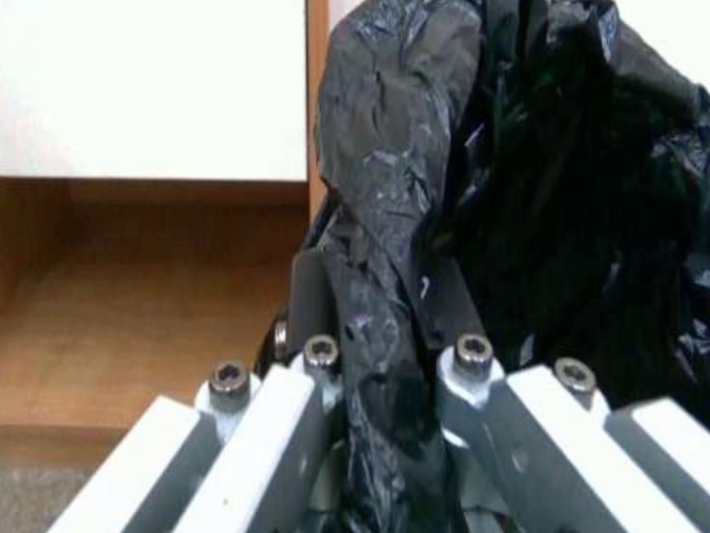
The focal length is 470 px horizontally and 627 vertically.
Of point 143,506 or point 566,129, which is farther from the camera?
point 566,129

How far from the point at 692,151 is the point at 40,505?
1.850 feet

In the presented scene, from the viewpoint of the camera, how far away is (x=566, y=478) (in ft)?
0.241

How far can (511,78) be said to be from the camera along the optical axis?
151 millimetres

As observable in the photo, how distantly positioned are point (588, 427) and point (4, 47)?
0.328 meters

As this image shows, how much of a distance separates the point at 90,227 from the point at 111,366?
0.213 meters

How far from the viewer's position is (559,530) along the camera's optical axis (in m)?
0.076

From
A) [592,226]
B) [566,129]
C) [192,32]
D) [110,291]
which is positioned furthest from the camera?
[110,291]

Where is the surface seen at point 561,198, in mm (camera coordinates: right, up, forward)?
(79, 20, 183)

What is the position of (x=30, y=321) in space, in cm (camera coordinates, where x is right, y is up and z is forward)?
(-37.0, -4.7, 50.8)

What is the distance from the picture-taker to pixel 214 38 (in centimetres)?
26.5

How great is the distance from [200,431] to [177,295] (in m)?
0.497

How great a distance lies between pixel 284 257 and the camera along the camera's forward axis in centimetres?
60.0

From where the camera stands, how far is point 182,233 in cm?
61.7

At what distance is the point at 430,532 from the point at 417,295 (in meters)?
0.037

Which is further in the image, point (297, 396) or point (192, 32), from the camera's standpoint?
point (192, 32)

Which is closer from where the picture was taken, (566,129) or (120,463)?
(120,463)

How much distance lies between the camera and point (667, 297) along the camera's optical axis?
0.630 feet

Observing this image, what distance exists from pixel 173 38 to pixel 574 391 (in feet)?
0.841

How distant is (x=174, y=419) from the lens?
0.273 feet

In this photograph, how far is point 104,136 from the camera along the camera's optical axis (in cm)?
29.2

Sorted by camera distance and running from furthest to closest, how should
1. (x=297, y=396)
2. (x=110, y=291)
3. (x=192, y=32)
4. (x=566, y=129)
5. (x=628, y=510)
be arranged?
1. (x=110, y=291)
2. (x=192, y=32)
3. (x=566, y=129)
4. (x=297, y=396)
5. (x=628, y=510)

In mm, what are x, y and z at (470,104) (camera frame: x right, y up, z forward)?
(35, 37, 142)
